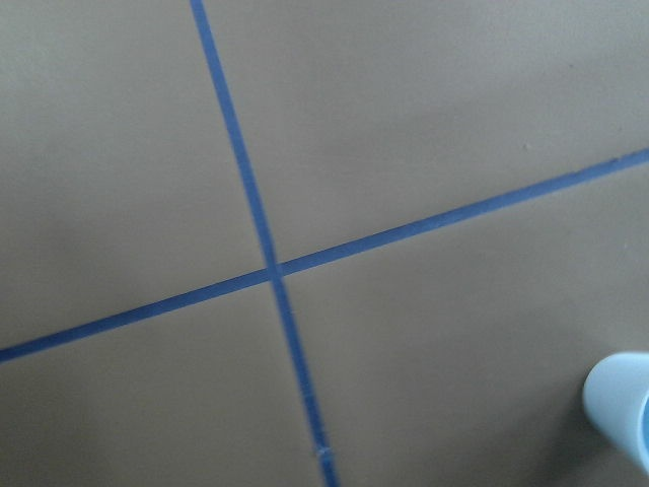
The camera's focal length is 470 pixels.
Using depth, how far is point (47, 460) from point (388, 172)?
307 millimetres
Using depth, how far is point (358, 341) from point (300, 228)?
88 millimetres
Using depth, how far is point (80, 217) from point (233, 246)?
111 millimetres
